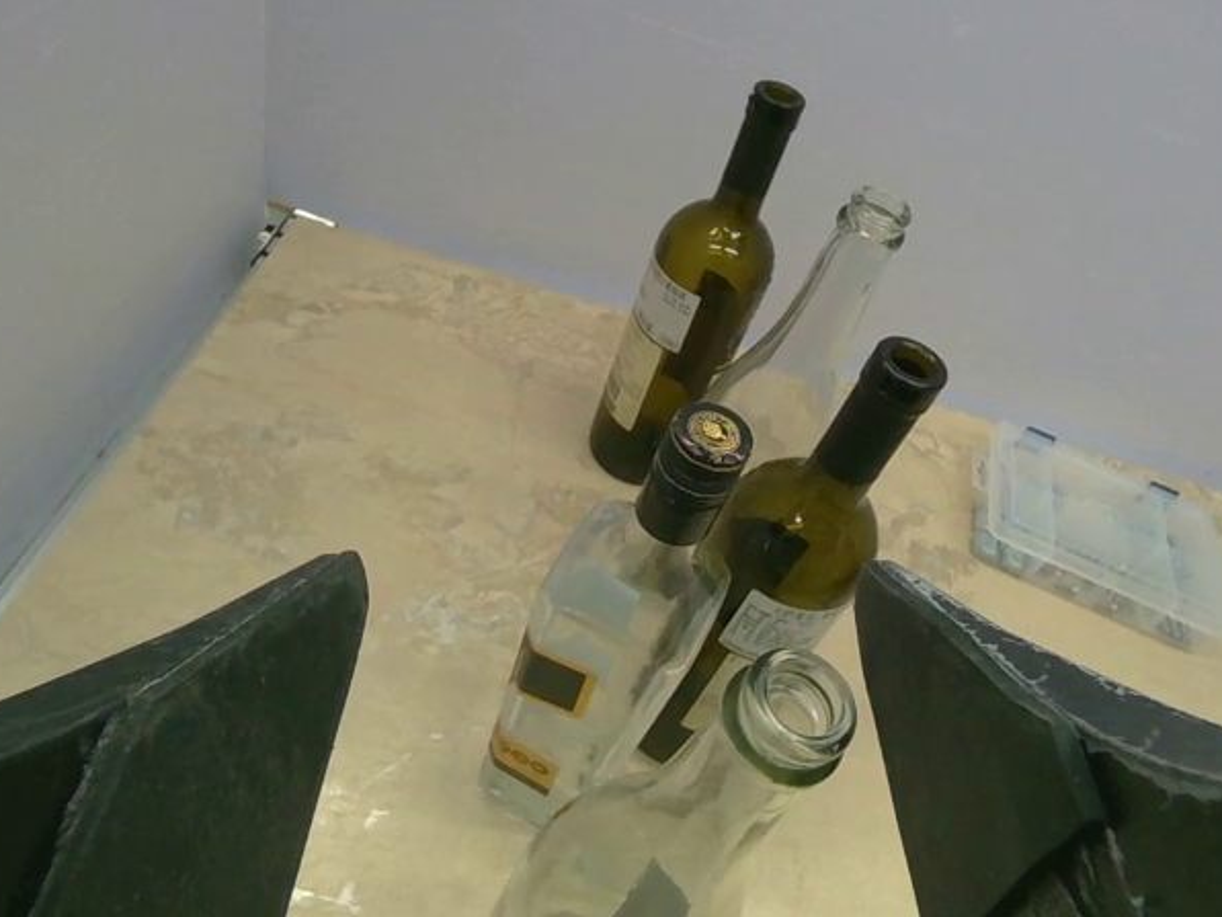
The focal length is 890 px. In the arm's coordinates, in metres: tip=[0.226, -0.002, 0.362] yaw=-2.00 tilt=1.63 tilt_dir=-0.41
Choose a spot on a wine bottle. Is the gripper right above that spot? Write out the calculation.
Wine bottle: at (710, 269)
Spot straight below the gripper: below the image
Gap right in the image ≈ 0.089 m
Gap up in the image ≈ 0.352 m
Image right, in the arm's axes = (cos(yaw), sin(yaw)) = (cos(-2.00), sin(-2.00)) = (-0.416, -0.909)
Image up, in the arm's axes = (-sin(yaw), cos(yaw)) = (0.909, -0.416)
Move = gap right · image right + gap up · image up = 0.089 · (-0.416, -0.909) + 0.352 · (0.909, -0.416) = (0.283, -0.227) m
New position = tip + move = (0.226, -0.002) + (0.283, -0.227) = (0.509, -0.229) m
Distance to move = √(0.283² + (-0.227)²) = 0.363 m
Lined up (within 0.02 m)? 0.363 ≥ 0.02, so no
